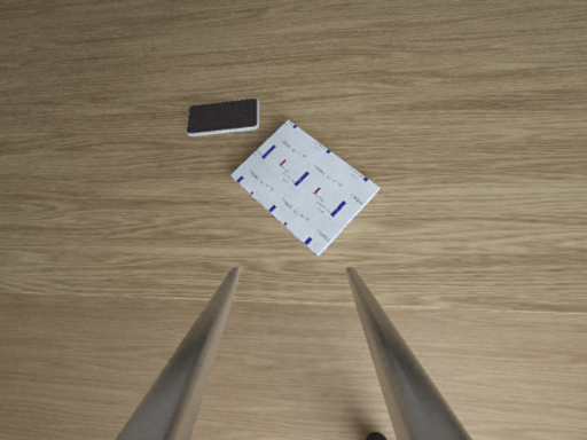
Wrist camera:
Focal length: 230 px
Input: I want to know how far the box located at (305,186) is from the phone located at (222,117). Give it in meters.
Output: 0.231m
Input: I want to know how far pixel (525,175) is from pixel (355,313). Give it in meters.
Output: 0.788m
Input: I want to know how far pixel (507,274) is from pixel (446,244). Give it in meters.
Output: 0.088m
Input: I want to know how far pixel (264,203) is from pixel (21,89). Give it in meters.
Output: 0.693m
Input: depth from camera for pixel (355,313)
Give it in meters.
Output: 0.991m
